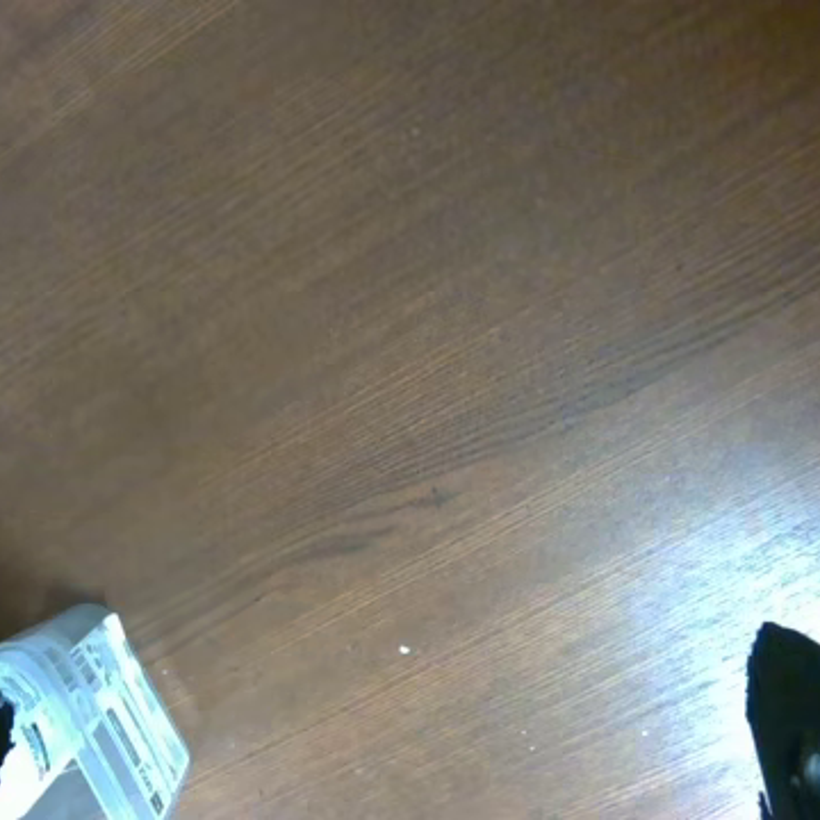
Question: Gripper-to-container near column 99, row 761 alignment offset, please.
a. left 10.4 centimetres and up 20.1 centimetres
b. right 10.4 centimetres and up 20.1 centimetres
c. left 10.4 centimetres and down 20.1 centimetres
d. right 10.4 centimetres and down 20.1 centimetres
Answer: c

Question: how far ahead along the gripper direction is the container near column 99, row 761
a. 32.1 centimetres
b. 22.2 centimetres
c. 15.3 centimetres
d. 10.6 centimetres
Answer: c

